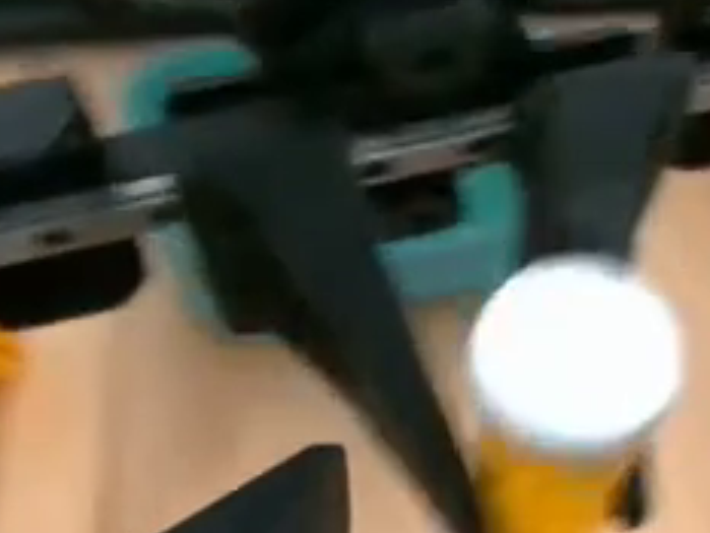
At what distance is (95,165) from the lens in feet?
0.591

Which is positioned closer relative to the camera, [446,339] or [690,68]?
[690,68]

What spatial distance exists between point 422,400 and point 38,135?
74mm

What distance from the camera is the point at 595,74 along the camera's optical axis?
0.174 metres

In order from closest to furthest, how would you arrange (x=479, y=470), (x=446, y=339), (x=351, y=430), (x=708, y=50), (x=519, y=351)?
(x=519, y=351) < (x=479, y=470) < (x=708, y=50) < (x=351, y=430) < (x=446, y=339)

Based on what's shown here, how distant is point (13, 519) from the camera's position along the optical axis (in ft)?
1.341

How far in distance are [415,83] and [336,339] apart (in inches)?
1.99

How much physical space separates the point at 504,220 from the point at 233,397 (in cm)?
15.1

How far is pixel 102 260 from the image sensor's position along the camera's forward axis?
0.206 meters

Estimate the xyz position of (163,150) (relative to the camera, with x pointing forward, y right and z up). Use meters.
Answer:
(0.190, -0.034, 0.021)

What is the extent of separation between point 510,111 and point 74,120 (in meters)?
0.080

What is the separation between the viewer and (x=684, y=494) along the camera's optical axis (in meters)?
0.398

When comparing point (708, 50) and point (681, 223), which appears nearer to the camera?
point (708, 50)

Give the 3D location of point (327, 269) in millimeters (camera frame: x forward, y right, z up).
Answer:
(167, -4, -1)

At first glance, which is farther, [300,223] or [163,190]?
[163,190]

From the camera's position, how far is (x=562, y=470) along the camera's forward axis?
123 mm

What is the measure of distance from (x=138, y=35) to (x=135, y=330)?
25.9cm

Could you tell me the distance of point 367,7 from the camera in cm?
18.0

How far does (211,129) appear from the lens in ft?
0.573

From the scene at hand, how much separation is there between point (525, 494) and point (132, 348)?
35.8 cm

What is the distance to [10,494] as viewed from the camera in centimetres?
41.8

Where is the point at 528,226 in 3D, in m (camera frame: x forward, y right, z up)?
(0.192, 0.034, 0.008)

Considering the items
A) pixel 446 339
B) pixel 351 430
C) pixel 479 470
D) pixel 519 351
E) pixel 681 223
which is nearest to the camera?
pixel 519 351
